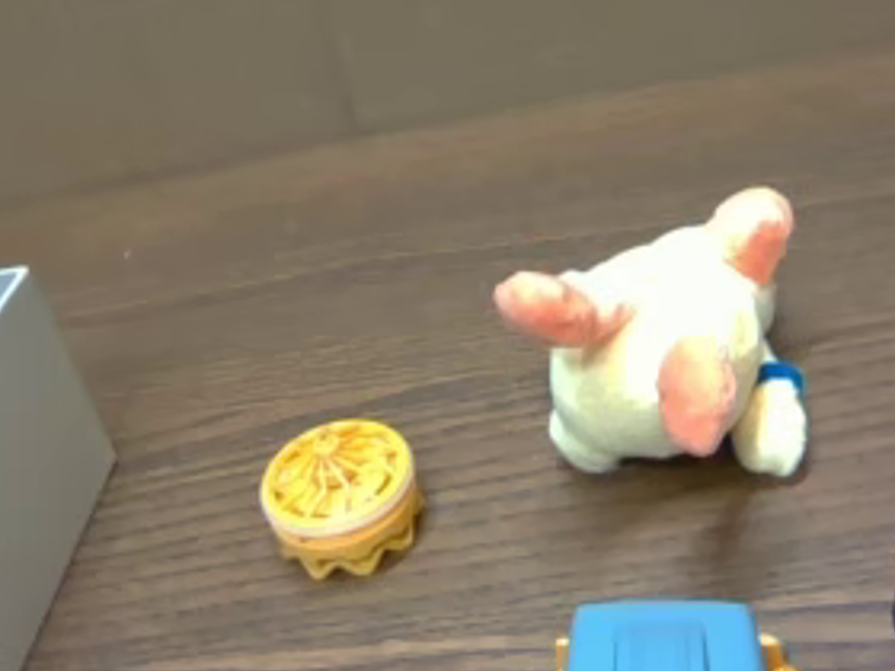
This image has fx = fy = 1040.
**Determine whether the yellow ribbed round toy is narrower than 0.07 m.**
yes

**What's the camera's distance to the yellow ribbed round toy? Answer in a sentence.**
The camera sees the yellow ribbed round toy at a depth of 0.332 m.

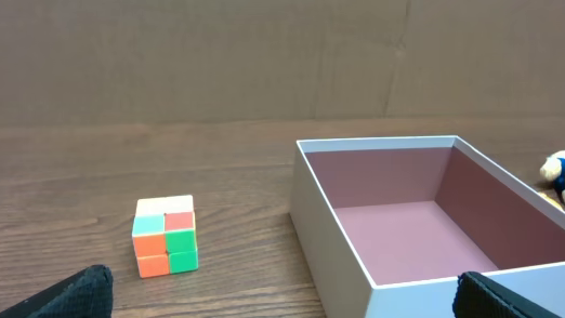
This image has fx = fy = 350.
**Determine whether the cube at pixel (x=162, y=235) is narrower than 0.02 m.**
no

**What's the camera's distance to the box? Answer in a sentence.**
The camera sees the box at a depth of 0.415 m.

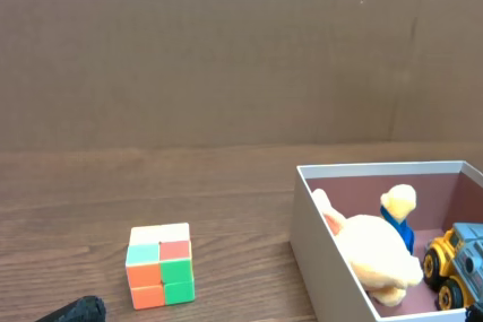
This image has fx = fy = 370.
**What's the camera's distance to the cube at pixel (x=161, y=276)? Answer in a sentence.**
The camera sees the cube at pixel (x=161, y=276) at a depth of 0.291 m.

